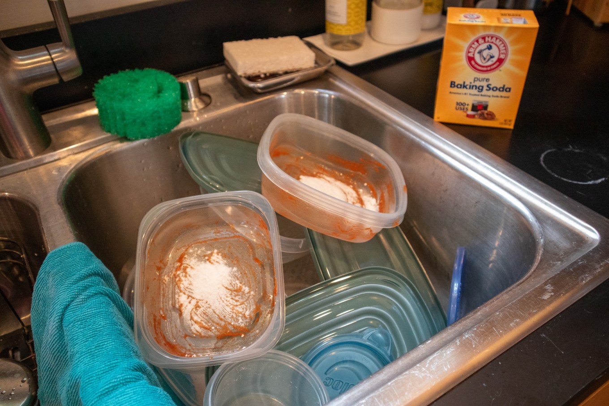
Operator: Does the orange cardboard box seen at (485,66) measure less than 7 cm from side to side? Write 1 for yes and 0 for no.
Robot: 0
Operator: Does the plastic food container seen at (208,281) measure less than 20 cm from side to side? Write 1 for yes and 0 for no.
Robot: 1
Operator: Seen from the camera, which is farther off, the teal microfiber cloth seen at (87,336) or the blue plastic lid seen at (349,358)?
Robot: It's the blue plastic lid.
